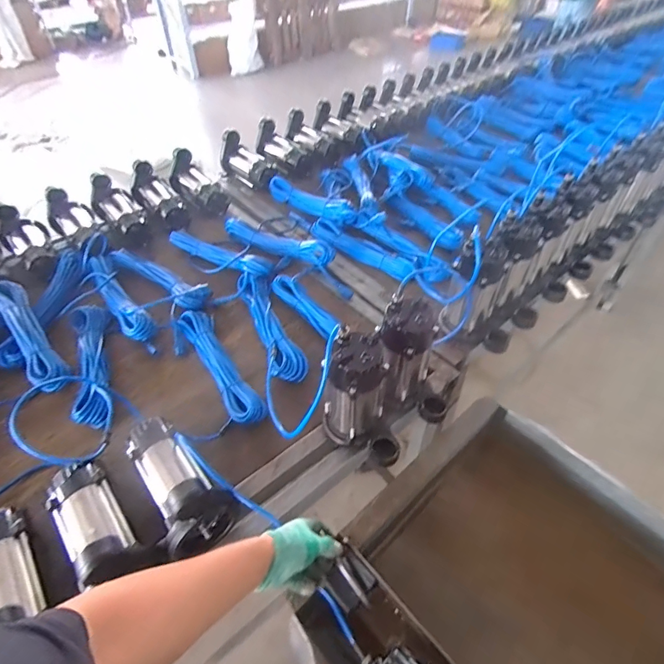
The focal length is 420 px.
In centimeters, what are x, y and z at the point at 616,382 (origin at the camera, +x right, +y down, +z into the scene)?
(117.9, 20.8, 172.3)

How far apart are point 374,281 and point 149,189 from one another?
775mm

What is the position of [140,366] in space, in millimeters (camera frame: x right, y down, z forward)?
(-431, 77, 937)

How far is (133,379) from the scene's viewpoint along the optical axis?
92.2cm

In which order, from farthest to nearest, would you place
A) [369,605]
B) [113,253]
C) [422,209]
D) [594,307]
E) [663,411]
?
[594,307]
[663,411]
[422,209]
[113,253]
[369,605]

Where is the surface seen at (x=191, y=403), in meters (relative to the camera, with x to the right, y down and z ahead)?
(-0.291, 0.148, 0.859)

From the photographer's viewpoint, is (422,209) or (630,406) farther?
(630,406)

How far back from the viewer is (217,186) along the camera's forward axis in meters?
1.336

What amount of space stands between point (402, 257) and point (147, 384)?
27.72 inches

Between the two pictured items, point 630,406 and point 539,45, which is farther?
point 539,45

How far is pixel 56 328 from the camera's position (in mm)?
966

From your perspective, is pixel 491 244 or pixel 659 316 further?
pixel 659 316

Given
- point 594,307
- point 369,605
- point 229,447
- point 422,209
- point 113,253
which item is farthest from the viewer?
point 594,307

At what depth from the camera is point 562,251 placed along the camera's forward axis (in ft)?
3.509

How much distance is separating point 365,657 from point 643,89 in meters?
2.480

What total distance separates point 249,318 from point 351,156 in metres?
0.811

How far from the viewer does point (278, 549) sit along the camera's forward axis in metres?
0.551

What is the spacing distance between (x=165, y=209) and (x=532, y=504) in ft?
3.921

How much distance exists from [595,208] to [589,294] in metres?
1.213

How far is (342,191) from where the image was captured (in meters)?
1.353

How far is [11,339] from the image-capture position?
0.935m

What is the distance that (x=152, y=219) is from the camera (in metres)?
1.232

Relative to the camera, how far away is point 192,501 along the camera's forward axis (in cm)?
58.6
